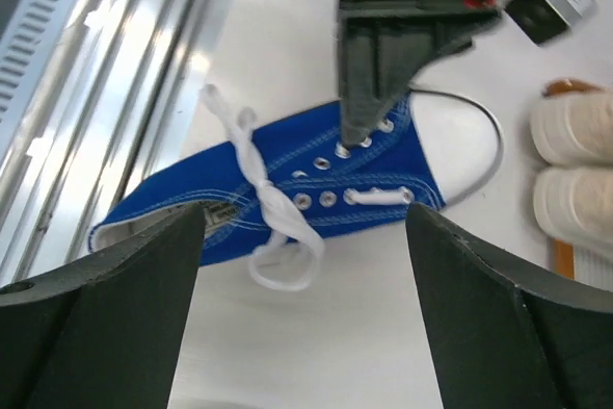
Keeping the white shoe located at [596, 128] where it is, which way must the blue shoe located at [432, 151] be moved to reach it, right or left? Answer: right
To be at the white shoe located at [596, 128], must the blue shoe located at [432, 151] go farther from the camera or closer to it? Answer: farther
